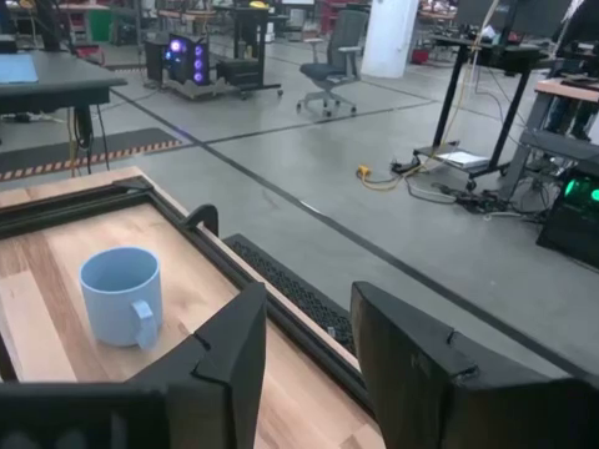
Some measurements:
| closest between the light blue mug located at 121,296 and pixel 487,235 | the light blue mug located at 121,296 |
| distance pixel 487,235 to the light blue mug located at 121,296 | 2.5 m |
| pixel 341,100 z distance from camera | 4.6 m |
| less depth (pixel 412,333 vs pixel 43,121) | pixel 412,333 |
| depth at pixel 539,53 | 2.6 m |
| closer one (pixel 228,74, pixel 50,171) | pixel 50,171 |
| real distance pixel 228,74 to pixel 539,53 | 3.0 m |
